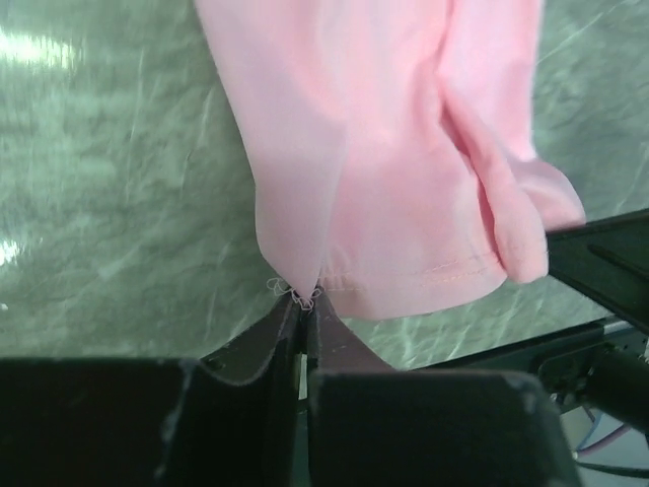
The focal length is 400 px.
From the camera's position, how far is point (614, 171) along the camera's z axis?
0.355 metres

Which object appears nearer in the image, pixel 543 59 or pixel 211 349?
pixel 211 349

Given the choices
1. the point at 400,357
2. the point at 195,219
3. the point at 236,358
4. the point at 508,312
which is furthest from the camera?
the point at 508,312

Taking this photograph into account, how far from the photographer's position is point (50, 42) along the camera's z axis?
0.151 meters

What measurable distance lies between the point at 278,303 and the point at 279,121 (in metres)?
0.096

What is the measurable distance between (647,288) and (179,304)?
0.236 metres

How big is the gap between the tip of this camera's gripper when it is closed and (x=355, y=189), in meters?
0.066

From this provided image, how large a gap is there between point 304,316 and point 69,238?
121mm

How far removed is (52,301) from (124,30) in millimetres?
119

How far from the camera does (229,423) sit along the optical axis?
4.6cm

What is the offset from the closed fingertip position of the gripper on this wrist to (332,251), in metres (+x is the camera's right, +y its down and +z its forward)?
(0.010, -0.015, 0.030)

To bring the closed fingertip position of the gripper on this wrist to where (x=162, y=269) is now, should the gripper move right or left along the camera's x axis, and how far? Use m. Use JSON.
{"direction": "left", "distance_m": 0.071}

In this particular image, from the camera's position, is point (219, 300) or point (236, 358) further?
point (219, 300)

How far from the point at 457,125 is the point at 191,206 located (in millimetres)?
143

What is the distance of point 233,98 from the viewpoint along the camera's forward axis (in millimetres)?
179

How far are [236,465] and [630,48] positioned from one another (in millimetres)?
426

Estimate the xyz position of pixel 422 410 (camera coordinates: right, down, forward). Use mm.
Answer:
(8, 13, 31)

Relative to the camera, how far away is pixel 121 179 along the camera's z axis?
174mm

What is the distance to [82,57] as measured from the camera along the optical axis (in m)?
0.157

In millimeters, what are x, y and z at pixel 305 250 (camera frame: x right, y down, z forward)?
(-7, 2, 167)

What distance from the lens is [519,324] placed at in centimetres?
33.8

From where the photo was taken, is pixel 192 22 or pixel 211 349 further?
pixel 211 349

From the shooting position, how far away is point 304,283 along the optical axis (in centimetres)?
14.9

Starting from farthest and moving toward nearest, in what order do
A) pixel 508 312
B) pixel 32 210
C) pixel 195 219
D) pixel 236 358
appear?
pixel 508 312 → pixel 195 219 → pixel 32 210 → pixel 236 358

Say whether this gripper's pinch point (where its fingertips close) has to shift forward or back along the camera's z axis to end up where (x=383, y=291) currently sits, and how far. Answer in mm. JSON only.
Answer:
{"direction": "forward", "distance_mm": 27}

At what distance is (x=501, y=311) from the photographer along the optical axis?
322 millimetres

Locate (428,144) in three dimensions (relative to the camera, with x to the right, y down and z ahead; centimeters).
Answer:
(5.4, -5.2, 20.4)
